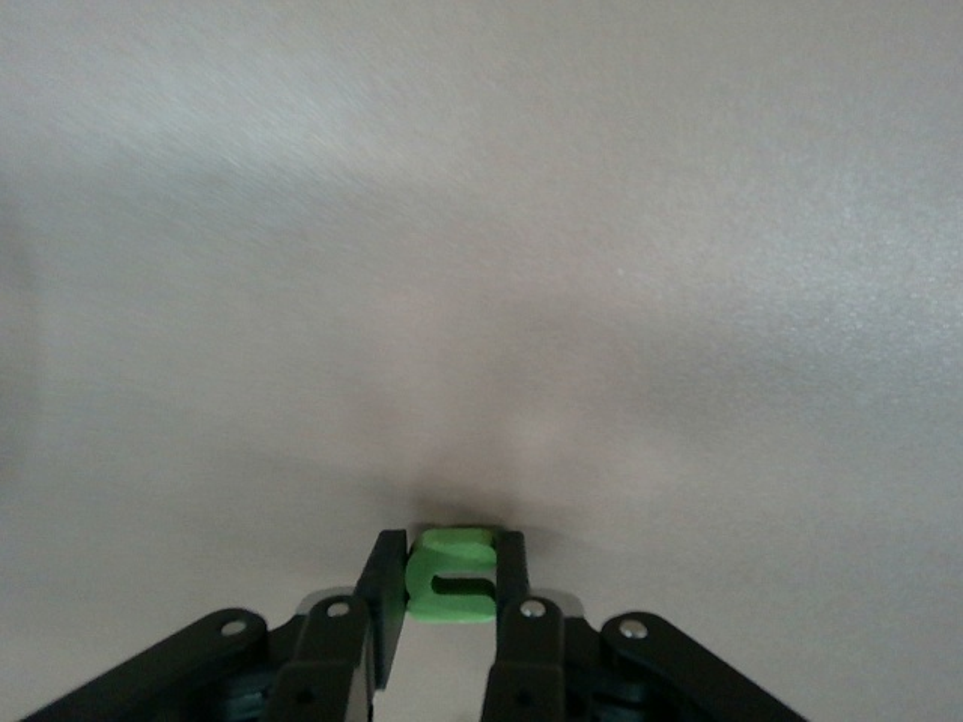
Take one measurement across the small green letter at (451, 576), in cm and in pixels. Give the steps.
Real size: about 2.5 cm
Edge pixels: (451, 527), (451, 621)
Size in the image = 621 - 527 = 94 px
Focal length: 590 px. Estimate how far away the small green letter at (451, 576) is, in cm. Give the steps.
Depth = focal length * real size / size in the image = 590 * 2.5 / 94 = 15.7 cm
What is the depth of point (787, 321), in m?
0.14
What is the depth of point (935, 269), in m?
0.14
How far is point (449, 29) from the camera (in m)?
0.14
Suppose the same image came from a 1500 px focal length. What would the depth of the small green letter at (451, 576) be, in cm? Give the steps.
Depth = focal length * real size / size in the image = 1500 * 2.5 / 94 = 39.9 cm
